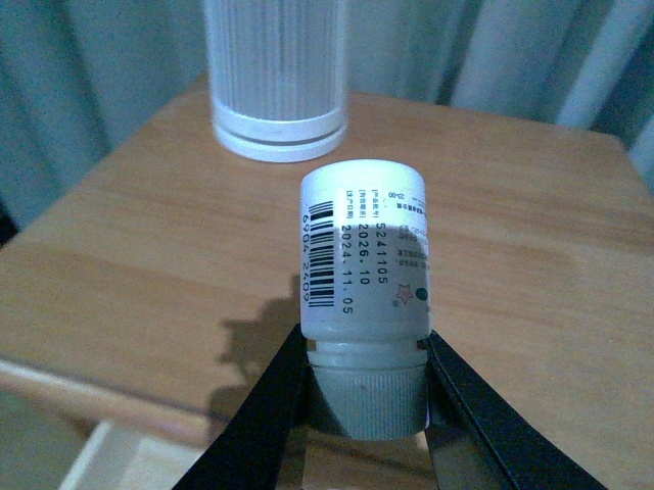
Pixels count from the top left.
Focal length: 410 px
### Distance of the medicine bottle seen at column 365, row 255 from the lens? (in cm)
About 8 centimetres.

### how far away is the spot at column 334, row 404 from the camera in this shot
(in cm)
That's 8 centimetres.

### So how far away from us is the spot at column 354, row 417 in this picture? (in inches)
Approximately 3 inches.

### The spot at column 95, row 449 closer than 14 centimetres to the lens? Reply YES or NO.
NO

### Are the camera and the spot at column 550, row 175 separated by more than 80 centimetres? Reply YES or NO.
NO

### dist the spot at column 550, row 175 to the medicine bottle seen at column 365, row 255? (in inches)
Close to 14 inches.

